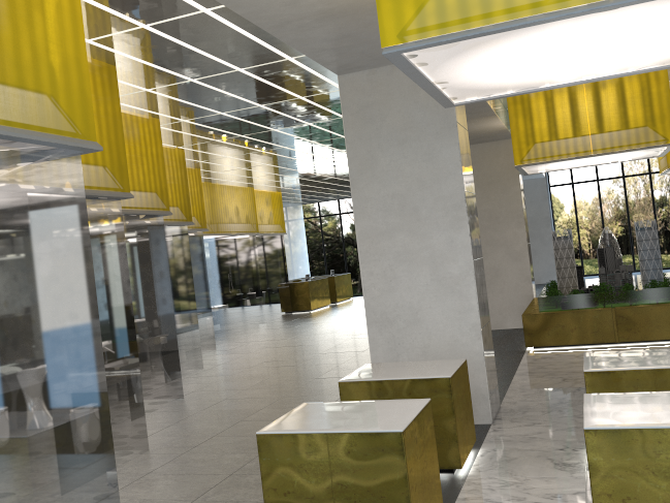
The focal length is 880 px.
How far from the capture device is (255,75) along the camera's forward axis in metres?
15.7

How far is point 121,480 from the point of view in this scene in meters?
11.2

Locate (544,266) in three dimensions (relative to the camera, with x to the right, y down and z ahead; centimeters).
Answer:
(1028, 82, 4873)

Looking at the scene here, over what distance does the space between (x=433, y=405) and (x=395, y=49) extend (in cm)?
492

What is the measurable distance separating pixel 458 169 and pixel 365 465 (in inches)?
263

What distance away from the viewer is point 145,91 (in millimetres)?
15330

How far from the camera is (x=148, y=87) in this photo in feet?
49.3

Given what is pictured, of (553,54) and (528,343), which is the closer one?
(553,54)

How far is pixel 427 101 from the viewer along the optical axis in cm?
1359

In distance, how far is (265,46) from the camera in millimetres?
13563

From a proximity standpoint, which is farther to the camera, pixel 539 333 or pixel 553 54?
pixel 539 333

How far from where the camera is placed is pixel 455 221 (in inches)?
533

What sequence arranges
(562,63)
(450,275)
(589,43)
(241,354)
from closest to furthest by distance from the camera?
(589,43) < (562,63) < (450,275) < (241,354)

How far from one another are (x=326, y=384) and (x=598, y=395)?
10.4 metres

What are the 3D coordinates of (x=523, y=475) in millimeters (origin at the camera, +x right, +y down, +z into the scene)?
(2006, 2485, 10486)

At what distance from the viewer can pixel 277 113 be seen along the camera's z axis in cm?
1979

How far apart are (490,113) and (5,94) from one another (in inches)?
608

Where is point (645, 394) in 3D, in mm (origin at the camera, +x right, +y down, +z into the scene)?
(2617, 1250, 8537)

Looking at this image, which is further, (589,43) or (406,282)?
(406,282)

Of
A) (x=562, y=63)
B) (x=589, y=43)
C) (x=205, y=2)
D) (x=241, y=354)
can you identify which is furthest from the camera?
(x=241, y=354)

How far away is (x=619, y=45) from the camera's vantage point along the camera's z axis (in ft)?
27.1

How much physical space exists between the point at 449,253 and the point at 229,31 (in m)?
4.51

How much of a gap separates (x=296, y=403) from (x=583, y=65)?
30.4 feet
